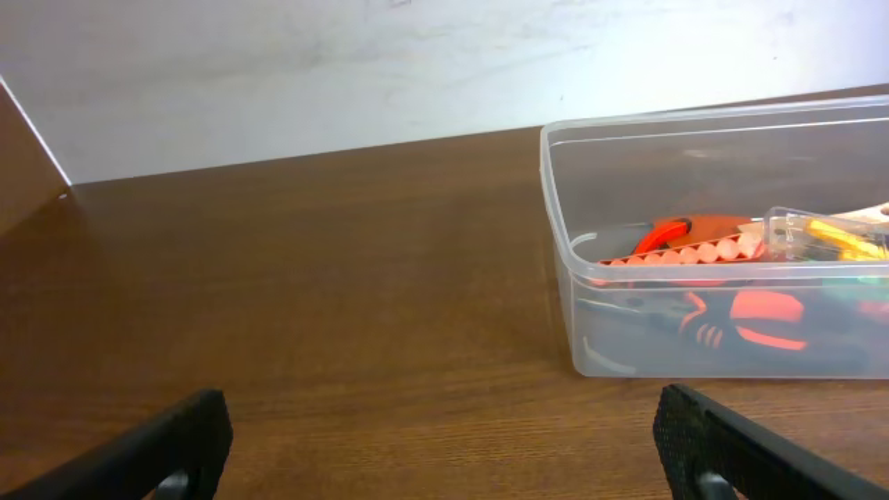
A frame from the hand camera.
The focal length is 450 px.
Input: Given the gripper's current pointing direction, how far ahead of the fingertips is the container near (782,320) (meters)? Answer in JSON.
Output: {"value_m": 0.120}
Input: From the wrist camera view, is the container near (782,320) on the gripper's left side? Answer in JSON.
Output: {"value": false}
